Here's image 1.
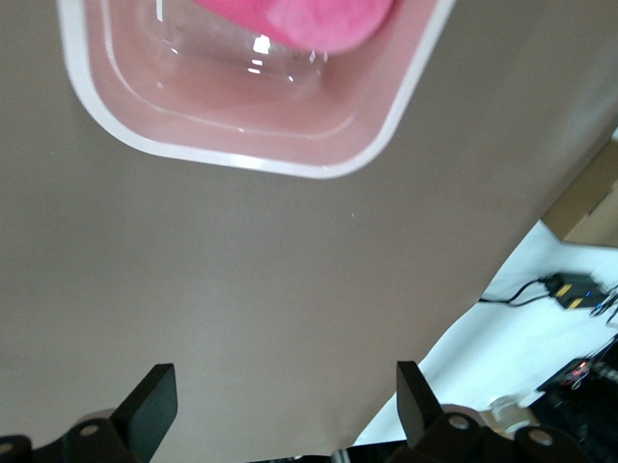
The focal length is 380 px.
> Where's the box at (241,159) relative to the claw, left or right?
left
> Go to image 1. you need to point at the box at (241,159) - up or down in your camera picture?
up
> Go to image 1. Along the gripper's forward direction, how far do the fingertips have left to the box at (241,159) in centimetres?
~14.3 cm
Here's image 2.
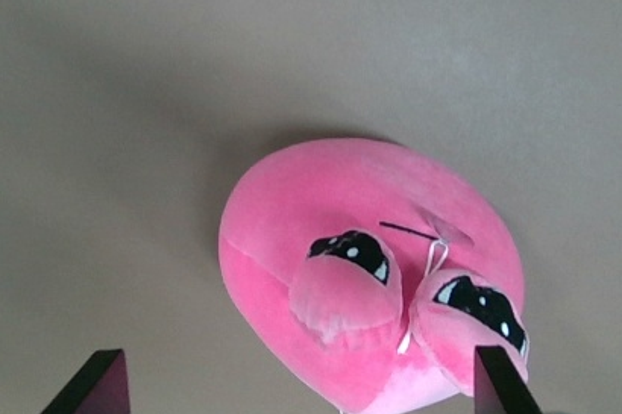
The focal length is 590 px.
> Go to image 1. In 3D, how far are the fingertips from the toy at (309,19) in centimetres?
~27.7 cm
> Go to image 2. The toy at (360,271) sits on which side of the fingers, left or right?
right
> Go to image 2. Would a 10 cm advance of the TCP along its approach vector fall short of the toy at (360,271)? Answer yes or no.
no
